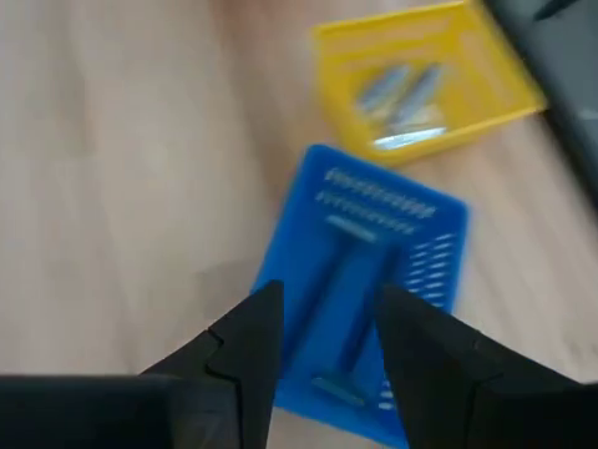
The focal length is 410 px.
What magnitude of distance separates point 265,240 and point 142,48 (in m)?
0.188

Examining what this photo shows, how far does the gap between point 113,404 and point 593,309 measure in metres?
0.382

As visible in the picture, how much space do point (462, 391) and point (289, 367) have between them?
209mm

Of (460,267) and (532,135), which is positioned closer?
(460,267)

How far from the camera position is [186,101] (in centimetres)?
31.5

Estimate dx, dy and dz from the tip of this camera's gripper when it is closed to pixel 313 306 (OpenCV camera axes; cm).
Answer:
(-0.1, 3.6, 16.7)

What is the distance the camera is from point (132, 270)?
26.4 centimetres

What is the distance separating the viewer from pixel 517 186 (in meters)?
0.345

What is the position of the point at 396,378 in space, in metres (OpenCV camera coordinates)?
(0.022, 0.034, 0.090)

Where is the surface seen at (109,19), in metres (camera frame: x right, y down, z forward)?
(-0.155, -0.167, 0.329)

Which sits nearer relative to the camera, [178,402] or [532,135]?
[178,402]

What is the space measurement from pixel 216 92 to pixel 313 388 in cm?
23.1

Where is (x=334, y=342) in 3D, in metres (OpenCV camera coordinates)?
(0.024, 0.079, 0.270)

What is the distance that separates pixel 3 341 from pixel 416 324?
0.258 m

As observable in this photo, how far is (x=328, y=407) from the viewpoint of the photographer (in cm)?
21.9

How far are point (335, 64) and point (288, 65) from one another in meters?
0.067

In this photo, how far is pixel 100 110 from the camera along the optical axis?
299 mm

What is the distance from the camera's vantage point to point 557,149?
0.367 metres

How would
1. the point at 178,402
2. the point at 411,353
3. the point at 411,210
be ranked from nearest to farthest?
the point at 178,402
the point at 411,353
the point at 411,210

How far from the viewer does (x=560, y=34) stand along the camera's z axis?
1704mm

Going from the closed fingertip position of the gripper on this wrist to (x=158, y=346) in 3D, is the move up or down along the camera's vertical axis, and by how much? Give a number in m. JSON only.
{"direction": "down", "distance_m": 0.056}

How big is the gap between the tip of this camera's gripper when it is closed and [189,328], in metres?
0.176

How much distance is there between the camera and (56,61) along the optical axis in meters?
0.307

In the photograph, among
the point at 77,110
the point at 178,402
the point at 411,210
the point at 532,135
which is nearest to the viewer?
the point at 178,402

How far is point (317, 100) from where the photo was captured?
0.337 m

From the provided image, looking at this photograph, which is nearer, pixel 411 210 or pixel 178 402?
pixel 178 402

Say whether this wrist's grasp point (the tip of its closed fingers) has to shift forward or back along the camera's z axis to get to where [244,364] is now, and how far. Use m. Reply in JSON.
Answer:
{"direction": "back", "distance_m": 0.046}
